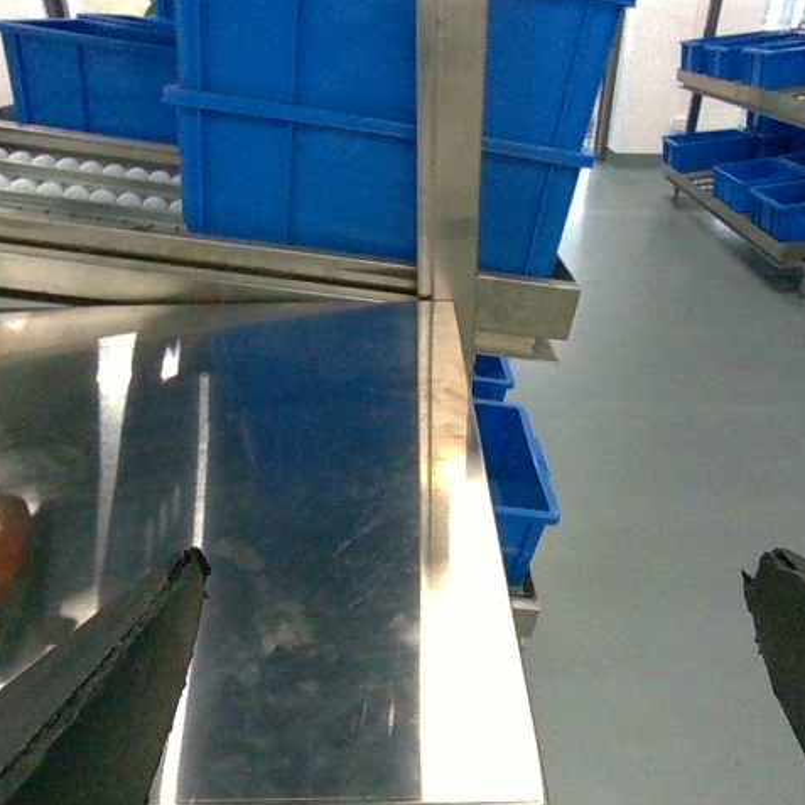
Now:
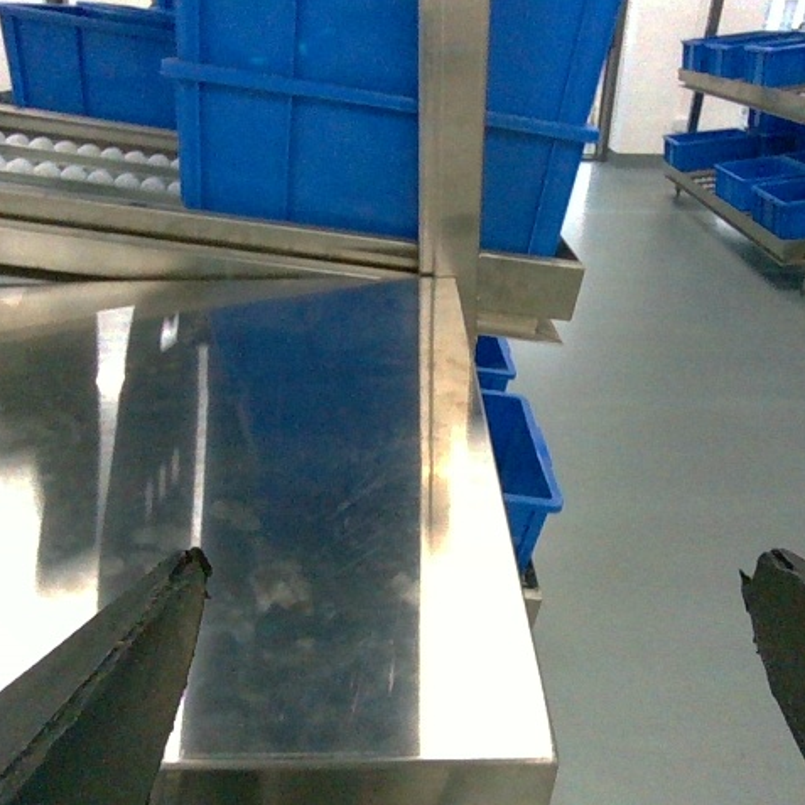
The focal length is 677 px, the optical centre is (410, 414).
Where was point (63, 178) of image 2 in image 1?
[66, 197]
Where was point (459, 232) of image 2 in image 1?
[457, 256]
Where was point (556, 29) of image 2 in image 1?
[552, 58]
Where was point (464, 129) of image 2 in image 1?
[462, 157]
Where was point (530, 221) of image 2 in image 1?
[527, 244]
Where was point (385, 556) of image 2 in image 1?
[385, 596]
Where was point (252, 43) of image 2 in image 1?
[253, 70]
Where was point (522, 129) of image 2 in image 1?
[519, 154]
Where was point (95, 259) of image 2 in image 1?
[98, 283]
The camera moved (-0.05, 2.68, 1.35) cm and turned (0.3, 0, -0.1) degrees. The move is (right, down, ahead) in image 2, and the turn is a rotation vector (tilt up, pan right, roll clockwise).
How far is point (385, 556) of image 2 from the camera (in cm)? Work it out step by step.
In image 1: (385, 596)
Lens distortion: small
Without the rotation = (385, 596) rotated by (-0.3, 0, 0.1) degrees = (385, 600)
Shift in y = 600 - 556 = 44 px
Pixels from centre = 600 - 414 = 186 px
Depth = (focal length × move down - pixels from centre × move ahead) / shift = (677 × 2.68 - 186 × 1.35) / 44 = (1814.36 - 251.1) / 44 = 1563.26 / 44 = 35.5 cm
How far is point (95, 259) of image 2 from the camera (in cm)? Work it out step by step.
In image 1: (98, 283)
Lens distortion: small
Without the rotation = (98, 283) rotated by (-0.3, 0, 0.1) degrees = (99, 286)
Shift in y = 286 - 259 = 27 px
Pixels from centre = 286 - 414 = -128 px
Depth = (focal length × move down - pixels from centre × move ahead) / shift = (677 × 2.68 - (-128) × 1.35) / 27 = (1814.36 - (-172.8)) / 27 = 1987.16 / 27 = 73.6 cm
